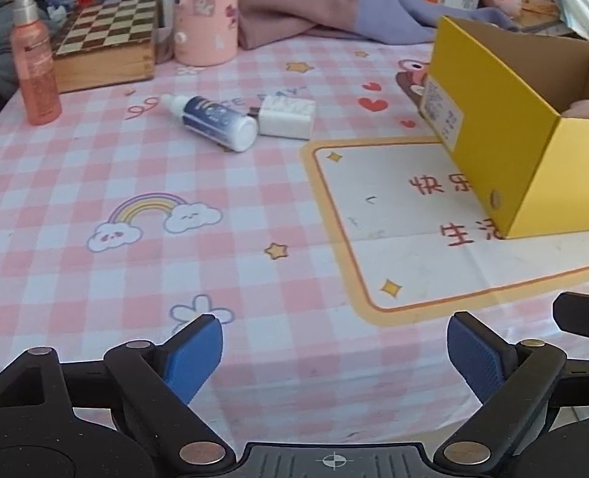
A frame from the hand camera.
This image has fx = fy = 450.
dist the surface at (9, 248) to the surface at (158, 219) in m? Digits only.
0.127
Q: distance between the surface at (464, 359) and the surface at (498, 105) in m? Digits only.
0.278
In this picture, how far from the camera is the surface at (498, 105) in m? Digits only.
0.328
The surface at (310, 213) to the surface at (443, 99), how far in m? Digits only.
0.195
